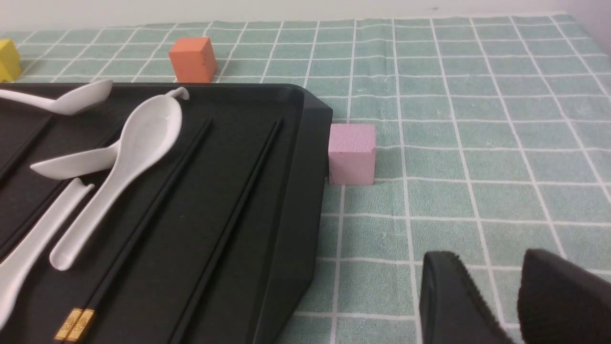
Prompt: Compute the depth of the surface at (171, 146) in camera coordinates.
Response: about 37 cm

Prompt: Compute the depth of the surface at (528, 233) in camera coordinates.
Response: about 29 cm

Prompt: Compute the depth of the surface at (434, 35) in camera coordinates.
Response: about 53 cm

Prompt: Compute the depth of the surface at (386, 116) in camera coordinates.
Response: about 41 cm

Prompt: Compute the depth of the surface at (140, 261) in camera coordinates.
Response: about 30 cm

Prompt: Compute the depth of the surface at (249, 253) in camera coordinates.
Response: about 29 cm

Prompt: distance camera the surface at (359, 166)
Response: about 32 cm

